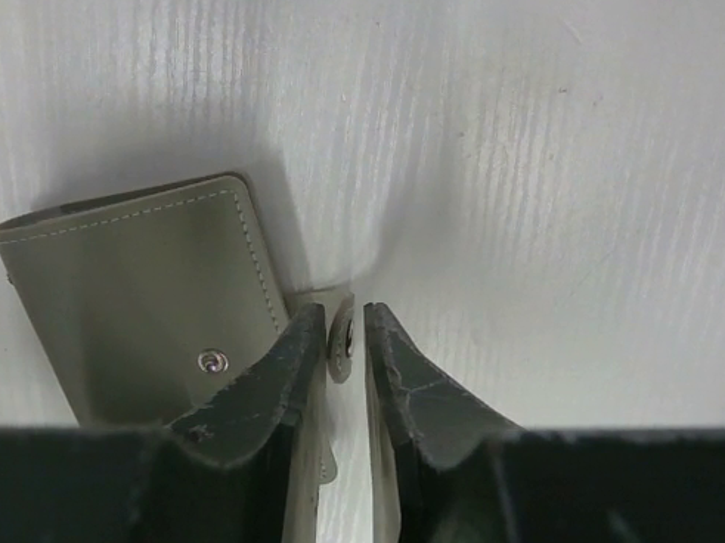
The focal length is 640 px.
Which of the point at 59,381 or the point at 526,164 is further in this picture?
the point at 59,381

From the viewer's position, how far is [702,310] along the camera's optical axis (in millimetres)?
187

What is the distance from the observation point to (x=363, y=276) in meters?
0.19

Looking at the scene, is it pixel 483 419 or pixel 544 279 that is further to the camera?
pixel 544 279

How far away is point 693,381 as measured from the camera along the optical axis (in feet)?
0.64

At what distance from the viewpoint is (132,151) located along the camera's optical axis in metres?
0.18

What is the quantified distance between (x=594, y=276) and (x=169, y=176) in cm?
12.6

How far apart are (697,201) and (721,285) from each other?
2.7 cm

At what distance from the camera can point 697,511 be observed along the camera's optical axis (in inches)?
1.27

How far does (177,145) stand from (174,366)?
65mm

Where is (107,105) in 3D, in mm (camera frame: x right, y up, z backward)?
(-72, 47, -176)

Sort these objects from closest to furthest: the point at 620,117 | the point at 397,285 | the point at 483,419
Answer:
the point at 483,419
the point at 620,117
the point at 397,285

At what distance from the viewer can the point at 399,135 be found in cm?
17.4

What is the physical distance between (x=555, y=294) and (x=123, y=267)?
124mm

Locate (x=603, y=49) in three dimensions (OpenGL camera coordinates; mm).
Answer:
(61, 57, -161)

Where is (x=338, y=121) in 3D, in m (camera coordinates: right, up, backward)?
(-0.006, 0.041, -0.173)

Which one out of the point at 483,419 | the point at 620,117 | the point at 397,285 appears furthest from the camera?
the point at 397,285

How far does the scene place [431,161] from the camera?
0.18m

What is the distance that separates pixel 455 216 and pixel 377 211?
0.02 meters

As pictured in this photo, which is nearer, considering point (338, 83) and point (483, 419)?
point (483, 419)

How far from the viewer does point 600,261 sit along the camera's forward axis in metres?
0.18

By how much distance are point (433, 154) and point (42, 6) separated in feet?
0.37

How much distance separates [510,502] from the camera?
1.32 inches
